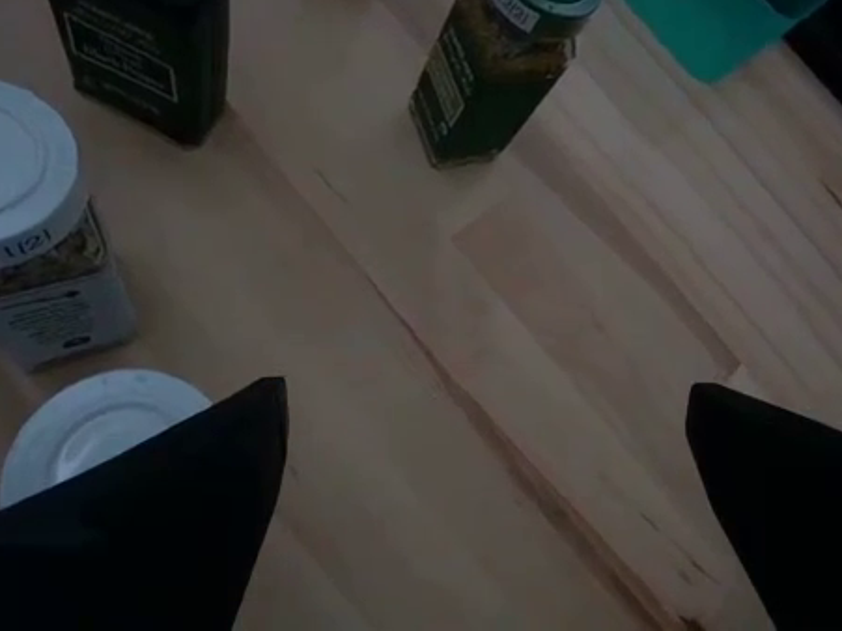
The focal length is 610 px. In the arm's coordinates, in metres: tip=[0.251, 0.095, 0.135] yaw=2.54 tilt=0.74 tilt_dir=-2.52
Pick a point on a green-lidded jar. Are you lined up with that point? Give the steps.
Green-lidded jar: at (501, 55)
Spot straight below the gripper: (356, 457)
Offset right in the picture ≈ 0.037 m
Offset up in the picture ≈ 0.151 m
Picture right, in the arm's axes = (cos(yaw), sin(yaw)) = (cos(2.54), sin(2.54)) = (-0.824, 0.566)
Picture up, in the arm's axes = (-sin(yaw), cos(yaw)) = (-0.566, -0.824)
Move = offset right * picture right + offset up * picture up = 0.037 * (-0.824, 0.566) + 0.151 * (-0.566, -0.824) = (-0.116, -0.103) m
Target = tip + move = (0.251, 0.095) + (-0.116, -0.103) = (0.135, -0.008) m
Distance to move = sqrt((-0.116)^2 + (-0.103)^2) = 0.155 m
Lined up (within 0.02 m)? 0.155 >= 0.02, so no
